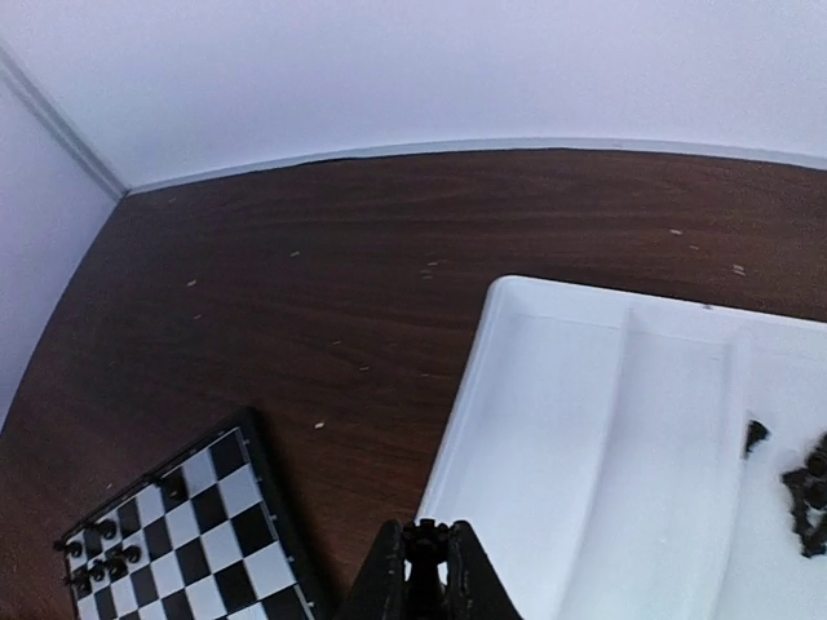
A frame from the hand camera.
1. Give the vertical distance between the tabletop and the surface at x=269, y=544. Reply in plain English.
Its height is 1.6 cm.
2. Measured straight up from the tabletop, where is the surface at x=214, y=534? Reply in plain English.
Its height is 1.6 cm.
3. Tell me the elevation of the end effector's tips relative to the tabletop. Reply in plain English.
The drop is 16.9 cm.
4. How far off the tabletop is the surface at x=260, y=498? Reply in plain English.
Its height is 1.6 cm.
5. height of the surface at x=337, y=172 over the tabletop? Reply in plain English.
It's 0.0 cm up.
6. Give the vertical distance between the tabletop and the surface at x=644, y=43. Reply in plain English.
Its height is 9.6 cm.
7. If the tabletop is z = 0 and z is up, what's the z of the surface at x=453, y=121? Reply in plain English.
It's 1.6 cm up.
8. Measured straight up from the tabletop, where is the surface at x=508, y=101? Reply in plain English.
It's 3.6 cm up.
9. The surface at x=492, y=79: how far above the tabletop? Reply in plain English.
Its height is 6.3 cm.
